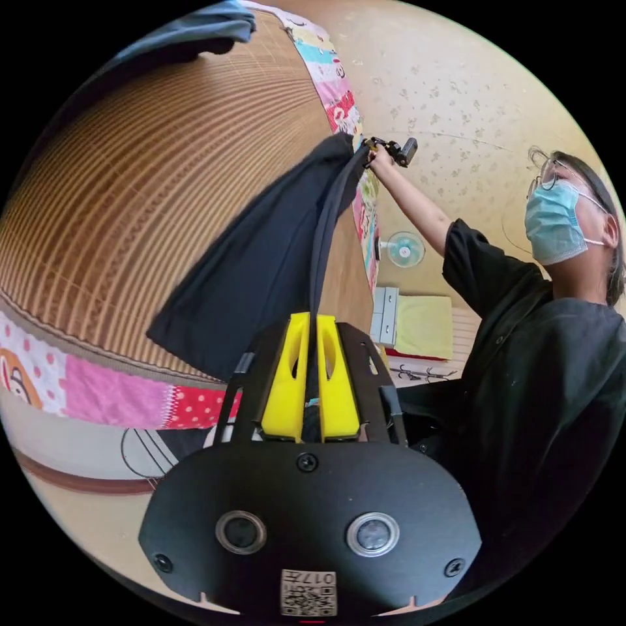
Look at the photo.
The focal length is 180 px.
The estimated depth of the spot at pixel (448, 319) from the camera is 8.8 feet.
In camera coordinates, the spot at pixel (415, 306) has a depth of 9.5 feet.
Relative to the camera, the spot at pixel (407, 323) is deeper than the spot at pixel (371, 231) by 4.3 feet.
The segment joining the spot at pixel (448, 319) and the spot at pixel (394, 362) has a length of 4.0 feet.
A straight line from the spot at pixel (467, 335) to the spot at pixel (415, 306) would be 4.2 feet long.
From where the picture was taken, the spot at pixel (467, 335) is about 9.1 feet away.
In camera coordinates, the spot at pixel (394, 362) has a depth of 9.5 feet.
